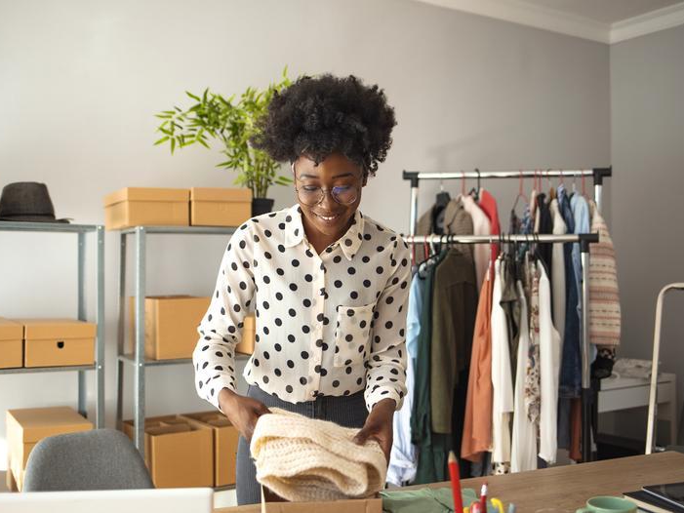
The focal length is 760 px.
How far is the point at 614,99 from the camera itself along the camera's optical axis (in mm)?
5379

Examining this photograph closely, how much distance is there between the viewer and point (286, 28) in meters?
3.97

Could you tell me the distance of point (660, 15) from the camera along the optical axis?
5.00 metres

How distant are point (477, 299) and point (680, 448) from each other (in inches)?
42.5

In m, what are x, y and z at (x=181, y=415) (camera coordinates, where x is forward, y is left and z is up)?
(3.51, 0.74, -0.74)

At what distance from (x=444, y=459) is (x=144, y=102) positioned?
83.9 inches

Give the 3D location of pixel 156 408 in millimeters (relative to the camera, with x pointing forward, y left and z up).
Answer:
(3573, 874, -715)

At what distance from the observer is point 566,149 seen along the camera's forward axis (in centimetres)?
518

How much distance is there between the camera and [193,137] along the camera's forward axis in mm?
3318

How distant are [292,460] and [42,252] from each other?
8.19 feet

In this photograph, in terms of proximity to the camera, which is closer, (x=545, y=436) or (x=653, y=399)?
(x=653, y=399)

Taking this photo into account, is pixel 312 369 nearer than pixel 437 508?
No

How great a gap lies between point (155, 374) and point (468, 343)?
1476 mm

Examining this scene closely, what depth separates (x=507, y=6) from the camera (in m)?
4.78

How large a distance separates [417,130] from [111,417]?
232 cm

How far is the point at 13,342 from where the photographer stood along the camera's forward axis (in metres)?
2.82

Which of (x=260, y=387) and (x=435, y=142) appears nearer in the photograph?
(x=260, y=387)

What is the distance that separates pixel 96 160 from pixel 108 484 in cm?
201

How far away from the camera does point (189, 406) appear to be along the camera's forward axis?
366cm

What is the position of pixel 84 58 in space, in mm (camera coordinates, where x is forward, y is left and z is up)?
(3405, 1159, 893)

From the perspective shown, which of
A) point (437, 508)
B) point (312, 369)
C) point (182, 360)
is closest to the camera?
point (437, 508)

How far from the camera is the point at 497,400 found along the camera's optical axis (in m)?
3.26

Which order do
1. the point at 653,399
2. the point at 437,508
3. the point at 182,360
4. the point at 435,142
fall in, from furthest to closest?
the point at 435,142 > the point at 182,360 > the point at 653,399 > the point at 437,508
